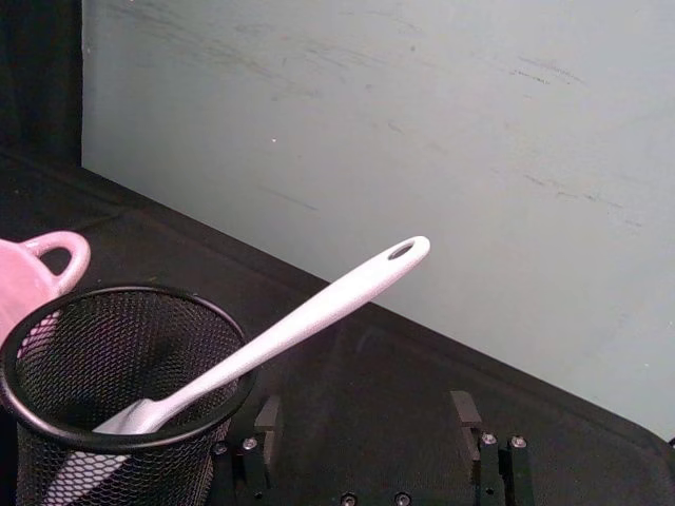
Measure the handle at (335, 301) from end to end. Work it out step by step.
Actual size ≈ 13.0 cm
Edges: (167, 414), (427, 240)
Size in the image = √((427 - 167)² + (414 - 240)²) = 313 px
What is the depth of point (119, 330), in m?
0.194
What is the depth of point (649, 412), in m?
0.706
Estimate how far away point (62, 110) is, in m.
0.789
